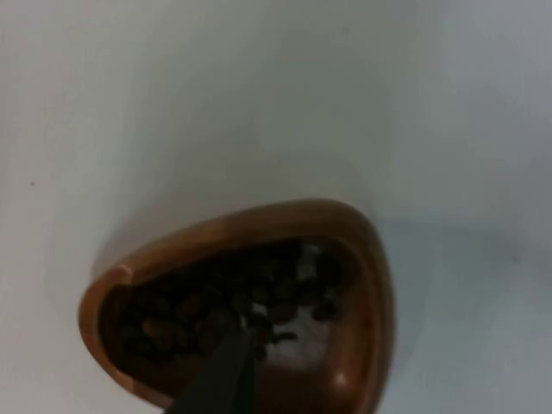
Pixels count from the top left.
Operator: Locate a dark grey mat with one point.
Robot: This photo doesn't show any dark grey mat.
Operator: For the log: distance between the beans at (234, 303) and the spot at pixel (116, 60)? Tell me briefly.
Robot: About 87 millimetres.
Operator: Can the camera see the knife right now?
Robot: no
